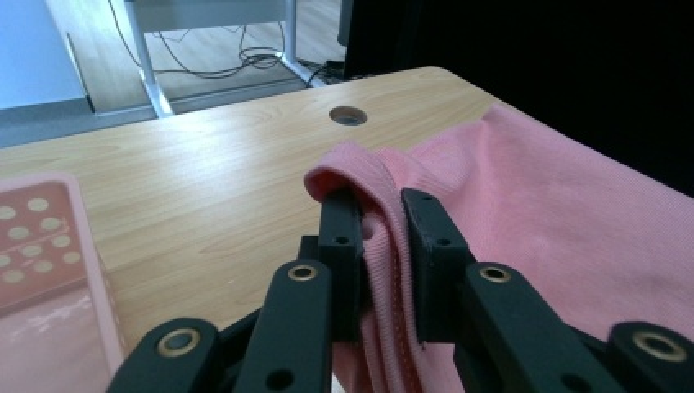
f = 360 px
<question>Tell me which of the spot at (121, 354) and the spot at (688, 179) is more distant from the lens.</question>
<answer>Of the spot at (121, 354) and the spot at (688, 179), the one with the larger depth is the spot at (688, 179).</answer>
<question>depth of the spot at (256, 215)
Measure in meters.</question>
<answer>The camera is separated from the spot at (256, 215) by 0.309 meters.</answer>
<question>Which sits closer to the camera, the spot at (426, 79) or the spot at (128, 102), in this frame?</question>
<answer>Of the spot at (128, 102) and the spot at (426, 79), the one nearer the lens is the spot at (426, 79).</answer>
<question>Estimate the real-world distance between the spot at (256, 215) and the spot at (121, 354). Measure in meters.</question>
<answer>Between the spot at (256, 215) and the spot at (121, 354), the distance is 0.182 meters.</answer>
